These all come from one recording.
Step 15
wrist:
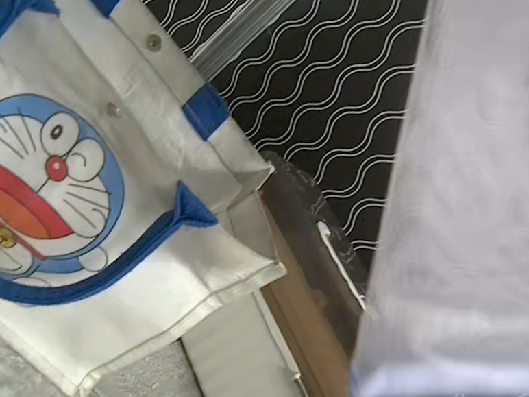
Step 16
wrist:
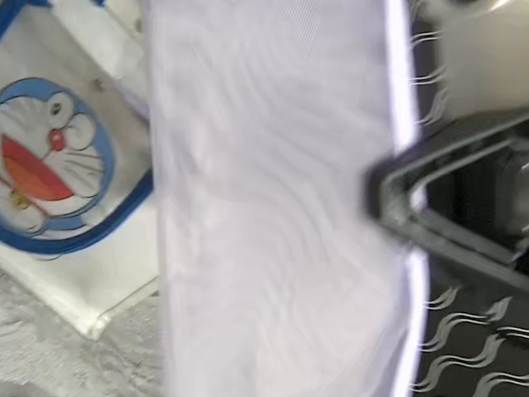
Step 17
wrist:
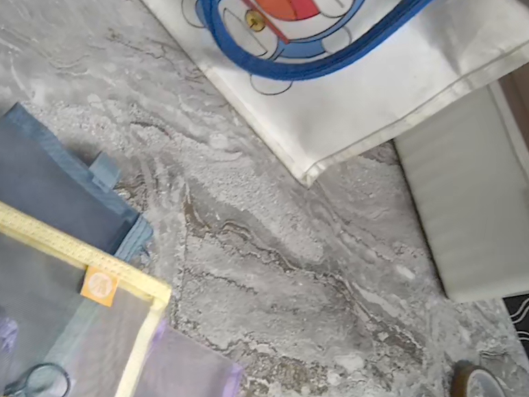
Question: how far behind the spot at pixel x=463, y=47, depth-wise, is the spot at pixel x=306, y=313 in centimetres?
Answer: Approximately 6.0 cm.

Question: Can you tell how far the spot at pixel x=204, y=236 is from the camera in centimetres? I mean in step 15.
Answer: Roughly 32.5 cm.

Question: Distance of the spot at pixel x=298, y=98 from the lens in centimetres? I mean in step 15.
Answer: It's about 73.0 cm away.

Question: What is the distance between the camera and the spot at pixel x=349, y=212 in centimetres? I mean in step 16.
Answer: That's 16.4 cm.

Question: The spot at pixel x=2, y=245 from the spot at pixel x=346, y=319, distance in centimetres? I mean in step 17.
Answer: Just about 30.9 cm.

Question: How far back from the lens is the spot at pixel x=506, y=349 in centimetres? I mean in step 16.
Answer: The depth is 62.5 cm.

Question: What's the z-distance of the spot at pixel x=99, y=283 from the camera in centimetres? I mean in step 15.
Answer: Around 30.0 cm.

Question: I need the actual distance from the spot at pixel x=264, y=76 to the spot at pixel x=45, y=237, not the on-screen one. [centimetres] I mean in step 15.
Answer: Looks like 52.2 cm.

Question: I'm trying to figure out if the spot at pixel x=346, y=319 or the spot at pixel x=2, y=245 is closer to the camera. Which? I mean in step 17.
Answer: The spot at pixel x=2, y=245 is closer to the camera.

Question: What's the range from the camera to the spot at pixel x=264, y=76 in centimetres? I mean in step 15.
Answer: Depth: 76.2 cm.

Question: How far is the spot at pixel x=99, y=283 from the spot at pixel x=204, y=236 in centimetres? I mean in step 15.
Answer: Around 8.0 cm, point to point.

